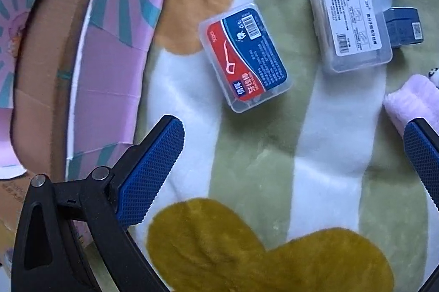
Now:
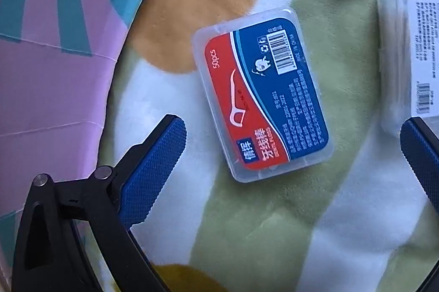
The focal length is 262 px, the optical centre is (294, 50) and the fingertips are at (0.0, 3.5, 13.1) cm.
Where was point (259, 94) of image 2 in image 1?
[242, 53]
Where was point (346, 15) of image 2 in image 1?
[289, 4]
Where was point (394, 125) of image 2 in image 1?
[331, 67]
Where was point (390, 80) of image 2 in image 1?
[323, 39]
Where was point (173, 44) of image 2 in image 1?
[182, 37]
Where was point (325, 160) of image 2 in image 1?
[289, 92]
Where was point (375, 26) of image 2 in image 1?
[309, 8]
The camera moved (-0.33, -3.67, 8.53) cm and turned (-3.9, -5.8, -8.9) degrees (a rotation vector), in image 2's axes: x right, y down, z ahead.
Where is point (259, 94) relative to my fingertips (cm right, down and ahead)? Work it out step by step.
In image 1: (242, 53)
Lens distortion: small
Corrected for the turn = (242, 53) rotated by (3.9, 5.8, 8.9) degrees = (270, 29)
Disparity in y = 29 - 94 = -65 px
Pixels from centre = 29 - 50 = -21 px
Depth = (focal length * move down - pixels from centre * move ahead) / disparity = (262 * (-3.67) - (-21) * 8.53) / (-65) = (-961.54 - (-179.13)) / (-65) = -782.41 / (-65) = 12.0 cm
Right of the camera = (x - centre x) * depth / focal length = (259 - 294) * 12.0 / 262 = -1.6 cm
Down from the camera = (y - centre y) * depth / focal length = (94 - 50) * 12.0 / 262 = 2.0 cm
From the fingertips = (right, down, depth) - fingertips = (-1.6, 2.0, 12.0) - (0.0, 3.5, 13.1) = (-1.6, -1.5, -1.1) cm
Between the fingers? maybe
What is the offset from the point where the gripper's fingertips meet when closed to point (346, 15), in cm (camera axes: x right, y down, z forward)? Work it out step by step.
In image 1: (289, 4)
Lens distortion: small
Corrected for the turn = (289, 4) rotated by (3.9, 5.8, 8.9) degrees = (324, -13)
Disparity in y = -13 - 15 = -28 px
Pixels from centre = -13 - 50 = -63 px
Depth = (focal length * move down - pixels from centre * move ahead) / disparity = (262 * (-3.67) - (-63) * 8.53) / (-28) = (-961.54 - (-537.39)) / (-28) = -424.15 / (-28) = 15.1 cm
Right of the camera = (x - centre x) * depth / focal length = (346 - 294) * 15.1 / 262 = 3.0 cm
Down from the camera = (y - centre y) * depth / focal length = (15 - 50) * 15.1 / 262 = -2.0 cm
From the fingertips = (right, down, depth) - fingertips = (3.0, -2.0, 15.1) - (0.0, 3.5, 13.1) = (3.0, -5.5, 2.0) cm
Between the fingers? no
